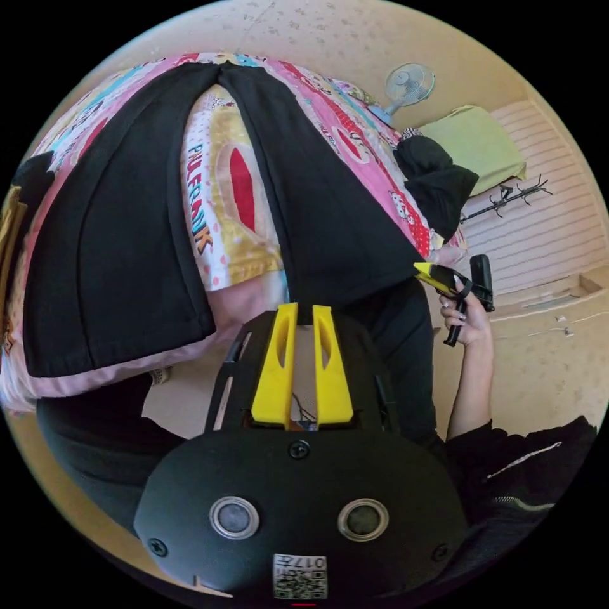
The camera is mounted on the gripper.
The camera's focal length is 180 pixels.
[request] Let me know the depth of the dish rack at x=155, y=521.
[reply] can't see any dish rack
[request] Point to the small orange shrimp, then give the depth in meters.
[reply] not in this picture
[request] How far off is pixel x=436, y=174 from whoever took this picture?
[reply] 0.504 m
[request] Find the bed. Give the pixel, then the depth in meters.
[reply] x=222, y=209, 0.189 m
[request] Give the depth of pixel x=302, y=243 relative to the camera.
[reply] 0.252 m
